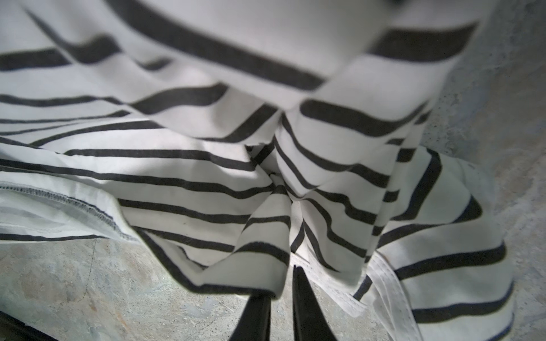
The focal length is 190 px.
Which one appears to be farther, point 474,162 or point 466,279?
point 474,162

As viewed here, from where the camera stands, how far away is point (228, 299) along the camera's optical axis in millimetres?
173

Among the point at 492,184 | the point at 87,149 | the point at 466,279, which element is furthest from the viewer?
the point at 87,149

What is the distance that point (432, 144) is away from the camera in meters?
0.107

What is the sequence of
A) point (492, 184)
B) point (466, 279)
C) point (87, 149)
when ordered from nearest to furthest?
point (466, 279) → point (492, 184) → point (87, 149)

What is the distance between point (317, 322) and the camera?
6.2 cm

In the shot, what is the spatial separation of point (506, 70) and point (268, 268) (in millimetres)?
142

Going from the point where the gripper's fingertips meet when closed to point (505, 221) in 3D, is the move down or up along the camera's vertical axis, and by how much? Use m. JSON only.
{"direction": "up", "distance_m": 0.022}

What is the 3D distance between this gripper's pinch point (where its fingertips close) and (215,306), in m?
0.127

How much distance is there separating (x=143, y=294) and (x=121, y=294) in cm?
3.3

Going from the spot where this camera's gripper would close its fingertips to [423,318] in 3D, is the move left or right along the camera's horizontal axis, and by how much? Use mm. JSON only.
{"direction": "right", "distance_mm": 67}

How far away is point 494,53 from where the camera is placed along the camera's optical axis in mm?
91

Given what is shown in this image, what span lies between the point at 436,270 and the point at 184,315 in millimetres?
222

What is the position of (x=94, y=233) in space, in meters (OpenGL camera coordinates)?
(-0.151, -0.050, -0.155)

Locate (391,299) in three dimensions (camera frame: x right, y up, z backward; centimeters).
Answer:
(5.9, -6.5, -10.1)

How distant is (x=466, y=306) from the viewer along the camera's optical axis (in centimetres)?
8.2

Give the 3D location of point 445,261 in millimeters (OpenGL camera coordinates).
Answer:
(75, -40, -88)

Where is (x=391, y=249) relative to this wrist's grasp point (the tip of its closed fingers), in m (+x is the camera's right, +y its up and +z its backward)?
(0.062, 0.009, -0.011)

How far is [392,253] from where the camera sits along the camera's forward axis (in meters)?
0.105

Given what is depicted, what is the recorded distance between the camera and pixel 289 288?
154mm

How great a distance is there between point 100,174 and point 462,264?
0.739 feet

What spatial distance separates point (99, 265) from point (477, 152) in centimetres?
33.9

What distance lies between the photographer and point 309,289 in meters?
0.075

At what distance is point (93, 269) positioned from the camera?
0.213m

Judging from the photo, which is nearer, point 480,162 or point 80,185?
point 480,162

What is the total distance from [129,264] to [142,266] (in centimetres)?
1.5
